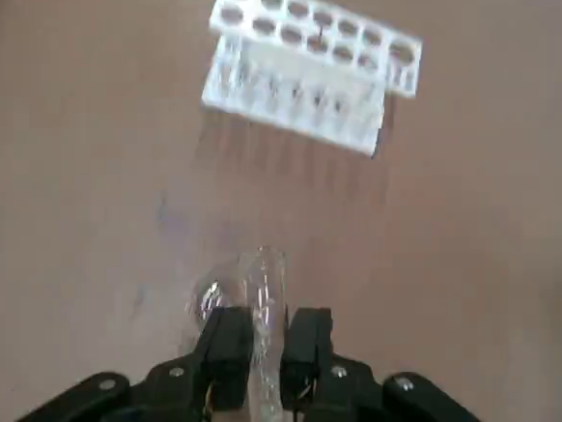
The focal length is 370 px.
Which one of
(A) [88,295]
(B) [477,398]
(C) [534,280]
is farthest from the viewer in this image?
(C) [534,280]

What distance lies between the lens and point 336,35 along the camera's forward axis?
0.378 metres

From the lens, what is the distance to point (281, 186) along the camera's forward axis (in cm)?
42.8

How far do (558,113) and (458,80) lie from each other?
180 millimetres

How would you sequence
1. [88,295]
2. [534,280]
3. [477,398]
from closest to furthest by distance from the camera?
[88,295]
[477,398]
[534,280]

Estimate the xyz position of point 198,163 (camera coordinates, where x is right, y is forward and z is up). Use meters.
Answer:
(-0.091, 0.415, 0.052)

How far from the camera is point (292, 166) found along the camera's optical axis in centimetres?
43.8

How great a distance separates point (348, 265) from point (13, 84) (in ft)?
1.325

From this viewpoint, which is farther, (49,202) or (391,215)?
(391,215)

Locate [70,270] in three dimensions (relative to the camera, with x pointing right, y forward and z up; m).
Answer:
(-0.199, 0.360, -0.057)

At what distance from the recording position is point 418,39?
0.537 meters

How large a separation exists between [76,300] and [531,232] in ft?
1.795

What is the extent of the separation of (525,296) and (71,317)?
1.686 ft

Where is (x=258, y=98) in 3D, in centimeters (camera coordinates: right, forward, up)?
(-2.7, 44.6, 13.4)

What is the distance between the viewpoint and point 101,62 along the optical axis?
422mm

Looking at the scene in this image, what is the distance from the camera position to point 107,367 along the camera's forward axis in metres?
0.345

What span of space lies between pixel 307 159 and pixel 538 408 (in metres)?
0.396

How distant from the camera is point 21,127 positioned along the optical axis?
0.385 m

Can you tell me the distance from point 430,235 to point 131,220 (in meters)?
0.342

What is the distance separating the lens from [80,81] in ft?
1.350

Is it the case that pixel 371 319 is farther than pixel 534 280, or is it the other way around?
pixel 534 280

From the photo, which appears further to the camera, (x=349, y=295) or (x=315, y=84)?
(x=315, y=84)

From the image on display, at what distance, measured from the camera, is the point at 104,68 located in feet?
1.383
